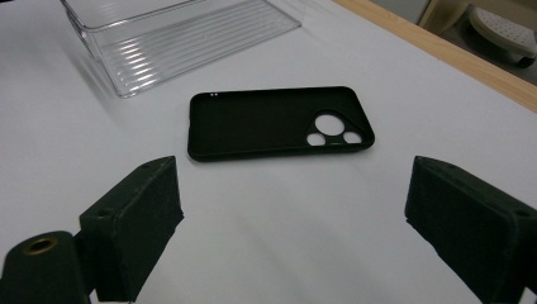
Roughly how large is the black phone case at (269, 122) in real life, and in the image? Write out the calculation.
Real size ~ 17.1 cm
Edge pixels: (190, 128), (365, 116)
Size in the image = sqrt((365 - 190)**2 + (128 - 116)**2) = 175 px
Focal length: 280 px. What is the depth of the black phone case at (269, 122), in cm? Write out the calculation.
Distance = focal length * real size / size in the image = 280 * 17.1 / 175 = 27.4 cm
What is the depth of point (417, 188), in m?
0.09
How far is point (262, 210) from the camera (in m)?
0.21
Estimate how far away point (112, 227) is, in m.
0.06
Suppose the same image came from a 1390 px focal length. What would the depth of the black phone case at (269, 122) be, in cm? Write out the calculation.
Distance = focal length * real size / size in the image = 1390 * 17.1 / 175 = 135.8 cm
